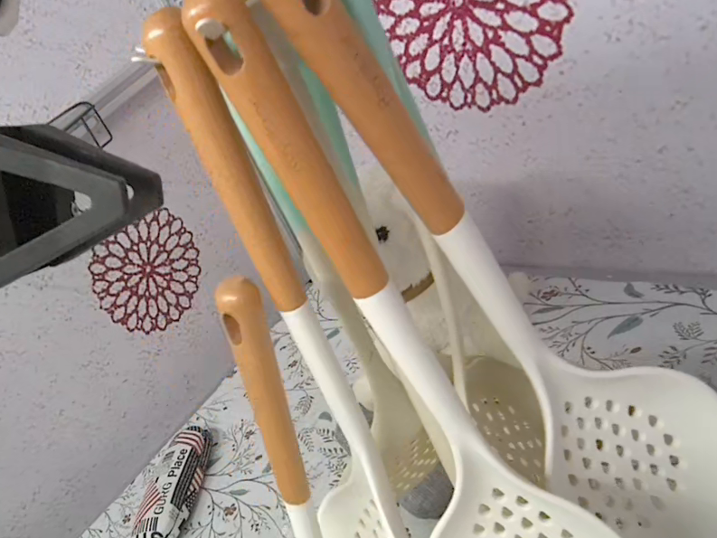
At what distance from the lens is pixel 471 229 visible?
0.919ft

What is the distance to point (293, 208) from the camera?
257 millimetres

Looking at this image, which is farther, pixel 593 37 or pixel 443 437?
pixel 593 37

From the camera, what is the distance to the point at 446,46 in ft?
2.210

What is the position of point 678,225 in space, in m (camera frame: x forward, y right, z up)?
(0.642, 0.291, 0.031)

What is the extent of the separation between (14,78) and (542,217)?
63.2 centimetres

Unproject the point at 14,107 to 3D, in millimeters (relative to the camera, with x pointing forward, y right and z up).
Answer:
(707, -419, 183)

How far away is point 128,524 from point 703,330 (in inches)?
24.52

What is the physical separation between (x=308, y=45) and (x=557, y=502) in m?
0.224

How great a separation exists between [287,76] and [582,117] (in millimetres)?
466

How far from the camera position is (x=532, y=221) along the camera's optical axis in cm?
74.0

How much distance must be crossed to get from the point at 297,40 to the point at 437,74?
1.645 feet

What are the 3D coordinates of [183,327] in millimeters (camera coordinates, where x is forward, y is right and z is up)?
(881, -267, -82)

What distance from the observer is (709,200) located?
612mm

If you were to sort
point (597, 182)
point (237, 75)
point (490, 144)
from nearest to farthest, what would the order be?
point (237, 75) → point (597, 182) → point (490, 144)

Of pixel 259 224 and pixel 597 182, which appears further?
pixel 597 182

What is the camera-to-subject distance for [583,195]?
2.238 ft

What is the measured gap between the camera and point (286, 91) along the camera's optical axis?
225mm

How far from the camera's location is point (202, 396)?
907 mm

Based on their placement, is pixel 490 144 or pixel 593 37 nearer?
pixel 593 37

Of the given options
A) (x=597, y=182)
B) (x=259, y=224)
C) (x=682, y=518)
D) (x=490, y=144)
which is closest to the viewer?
(x=259, y=224)

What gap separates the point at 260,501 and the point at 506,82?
46.5 centimetres

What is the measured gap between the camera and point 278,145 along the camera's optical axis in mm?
228
